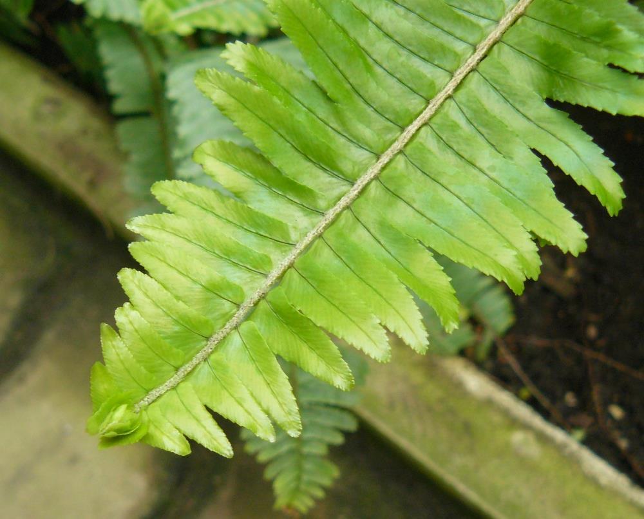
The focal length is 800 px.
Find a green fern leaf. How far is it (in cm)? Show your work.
Location: (313, 442)
Endpoints: (276, 507), (350, 351)
Apparent size = sqrt((350 - 276)**2 + (507 - 351)**2) = 173 px
Physical size ~ 10.7 cm
Depth = focal length * physical size / apparent size = 800 * 10.7 / 173 = 49.5 cm
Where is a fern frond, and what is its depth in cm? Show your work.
Location: (138, 105)
Endpoints: (122, 24), (156, 209)
Apparent size = sqrt((156 - 122)**2 + (209 - 24)**2) = 188 px
Physical size ~ 11.9 cm
Depth = focal length * physical size / apparent size = 800 * 11.9 / 188 = 50.6 cm
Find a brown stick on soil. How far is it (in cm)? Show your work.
Location: (530, 384)
Endpoints: (496, 340), (567, 429)
Apparent size = sqrt((567 - 496)**2 + (429 - 340)**2) = 114 px
Physical size ~ 7.9 cm
Depth = focal length * physical size / apparent size = 800 * 7.9 / 114 = 55.4 cm
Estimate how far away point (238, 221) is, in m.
0.350
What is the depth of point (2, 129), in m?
0.543
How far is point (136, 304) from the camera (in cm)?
33.5
